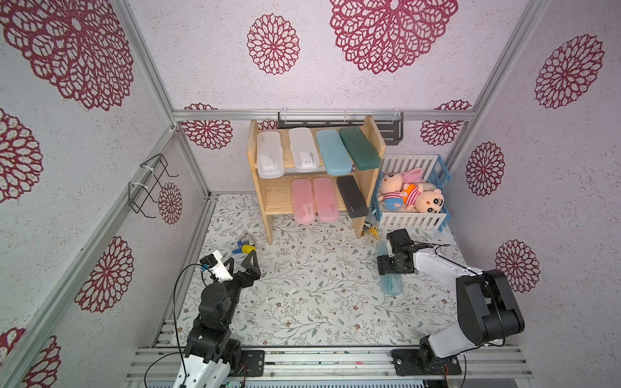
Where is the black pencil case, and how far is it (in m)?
(354, 202), 0.890 m
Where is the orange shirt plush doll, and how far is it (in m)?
(415, 198), 1.052 m
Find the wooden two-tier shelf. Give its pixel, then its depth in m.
(370, 128), 0.785 m
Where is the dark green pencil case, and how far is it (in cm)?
(364, 157), 72.0 cm
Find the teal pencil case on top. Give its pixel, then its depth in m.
(337, 159), 0.708 m
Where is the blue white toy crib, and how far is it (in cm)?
(436, 173), 117.8 cm
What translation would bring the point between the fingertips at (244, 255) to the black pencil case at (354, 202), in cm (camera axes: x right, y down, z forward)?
37.1, -17.2, 13.6
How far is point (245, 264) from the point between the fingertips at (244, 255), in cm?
10.2
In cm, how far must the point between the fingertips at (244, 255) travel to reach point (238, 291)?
12.8
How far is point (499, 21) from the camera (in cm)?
74.5
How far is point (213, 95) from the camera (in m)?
0.905
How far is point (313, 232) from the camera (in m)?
1.084
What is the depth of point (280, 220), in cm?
113.3
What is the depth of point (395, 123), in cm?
95.5
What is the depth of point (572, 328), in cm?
62.3
